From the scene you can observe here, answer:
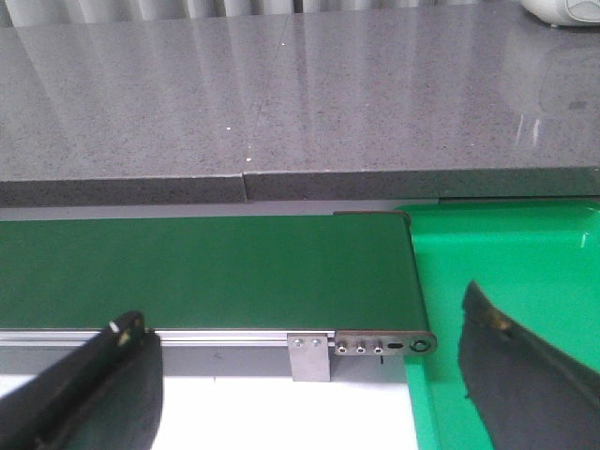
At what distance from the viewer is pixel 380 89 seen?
0.673m

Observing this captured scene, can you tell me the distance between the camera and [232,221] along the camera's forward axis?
48.9 centimetres

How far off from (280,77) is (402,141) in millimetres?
269

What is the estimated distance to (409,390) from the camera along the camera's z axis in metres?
0.380

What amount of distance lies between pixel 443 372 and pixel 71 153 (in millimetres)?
497

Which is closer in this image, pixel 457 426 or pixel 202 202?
pixel 457 426

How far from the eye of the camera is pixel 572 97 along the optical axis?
2.006 feet

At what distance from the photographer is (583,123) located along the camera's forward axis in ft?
1.826

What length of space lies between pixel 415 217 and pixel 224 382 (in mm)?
283

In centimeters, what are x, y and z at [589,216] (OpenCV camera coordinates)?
(33.1, 0.2, 52.8)

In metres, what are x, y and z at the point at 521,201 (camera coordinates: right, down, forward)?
(0.257, -0.015, 0.531)

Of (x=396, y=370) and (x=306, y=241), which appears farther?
(x=306, y=241)

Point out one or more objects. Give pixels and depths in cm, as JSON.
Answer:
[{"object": "belt", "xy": [207, 267], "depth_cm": 44.2}, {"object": "bright green tray", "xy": [525, 253], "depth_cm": 52.3}]

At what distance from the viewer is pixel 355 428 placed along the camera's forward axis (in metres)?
0.385

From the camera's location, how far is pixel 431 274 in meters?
0.510

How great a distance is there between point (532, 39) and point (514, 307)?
533 mm

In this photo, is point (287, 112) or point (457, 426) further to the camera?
point (287, 112)

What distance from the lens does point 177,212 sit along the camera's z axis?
55.6 cm
